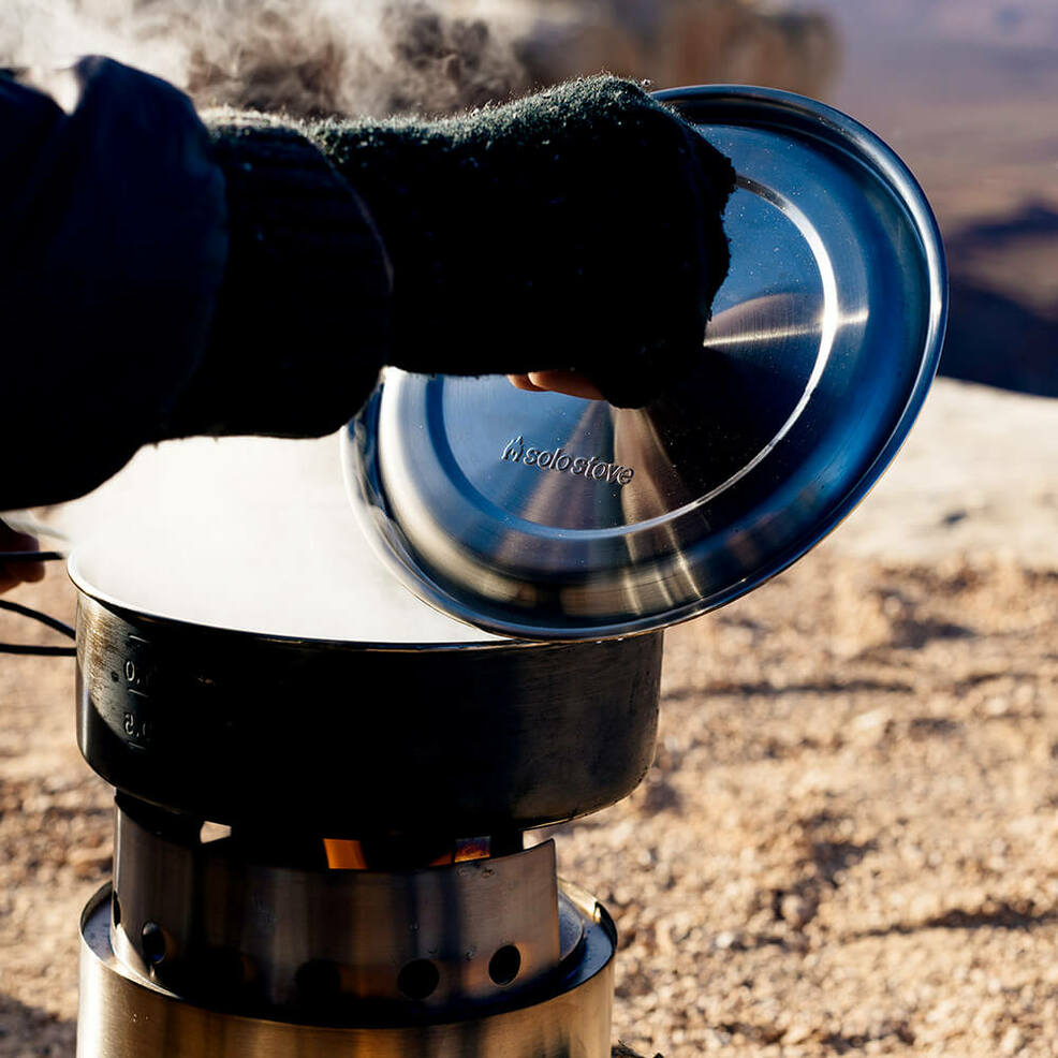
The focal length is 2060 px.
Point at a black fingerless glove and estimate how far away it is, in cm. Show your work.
Location: (545, 235)
Edges: (307, 132), (725, 267)
Size in pixels = √((725 - 307)² + (267 - 132)²) = 439 px
Real size ≈ 12.7 cm
Distance from the camera = focal length × real size / size in pixels = 2060 × 12.7 / 439 = 59.6 cm
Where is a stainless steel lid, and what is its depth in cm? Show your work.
Location: (703, 442)
Edges: (428, 601), (930, 215)
Size in pixels = √((930 - 428)² + (601 - 215)²) = 633 px
Real size ≈ 21.7 cm
Distance from the camera = focal length × real size / size in pixels = 2060 × 21.7 / 633 = 70.6 cm
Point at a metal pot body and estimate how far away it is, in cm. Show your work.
Location: (361, 726)
Edges: (77, 709), (652, 739)
Size in pixels = √((652 - 77)² + (739 - 709)²) = 576 px
Real size ≈ 19.5 cm
Distance from the camera = focal length × real size / size in pixels = 2060 × 19.5 / 576 = 69.7 cm
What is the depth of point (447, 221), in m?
0.585
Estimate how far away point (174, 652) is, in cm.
69.9
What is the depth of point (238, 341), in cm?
55.6
